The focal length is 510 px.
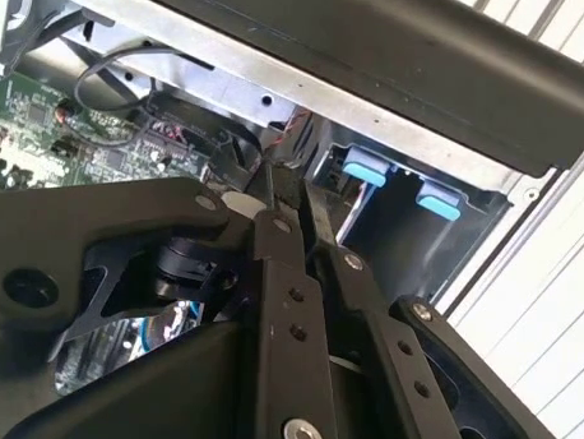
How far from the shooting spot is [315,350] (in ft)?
0.27

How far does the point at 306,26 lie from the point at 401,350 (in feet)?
0.35

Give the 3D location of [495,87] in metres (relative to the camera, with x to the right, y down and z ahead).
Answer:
(0.065, -0.042, 0.164)

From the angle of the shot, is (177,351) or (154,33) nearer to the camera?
(177,351)

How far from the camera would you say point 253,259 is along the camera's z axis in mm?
102

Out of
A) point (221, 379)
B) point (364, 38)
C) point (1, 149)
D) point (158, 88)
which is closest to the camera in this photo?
point (221, 379)

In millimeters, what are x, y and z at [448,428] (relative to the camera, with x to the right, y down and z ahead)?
(24, 32, 79)

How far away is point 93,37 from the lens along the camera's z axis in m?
0.23

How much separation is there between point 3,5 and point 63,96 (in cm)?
16.8

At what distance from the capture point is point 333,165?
0.20 metres

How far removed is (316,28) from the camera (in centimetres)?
15.7

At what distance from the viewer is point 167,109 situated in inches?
12.60

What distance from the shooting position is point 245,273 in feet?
0.33

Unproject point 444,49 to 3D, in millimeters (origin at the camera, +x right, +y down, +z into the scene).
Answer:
(48, -53, 160)

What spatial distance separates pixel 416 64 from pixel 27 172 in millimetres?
298

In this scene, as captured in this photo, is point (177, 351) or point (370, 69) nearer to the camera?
point (177, 351)

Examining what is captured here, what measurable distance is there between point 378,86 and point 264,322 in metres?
0.11

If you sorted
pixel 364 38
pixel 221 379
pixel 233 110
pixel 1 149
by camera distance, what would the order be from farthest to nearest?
pixel 1 149 > pixel 233 110 > pixel 364 38 > pixel 221 379

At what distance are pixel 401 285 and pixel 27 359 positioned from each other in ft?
0.68

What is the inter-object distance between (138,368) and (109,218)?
0.03 meters

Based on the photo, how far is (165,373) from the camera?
7.2 cm

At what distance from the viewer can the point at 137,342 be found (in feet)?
1.34

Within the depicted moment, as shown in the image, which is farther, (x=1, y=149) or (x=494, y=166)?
(x=1, y=149)
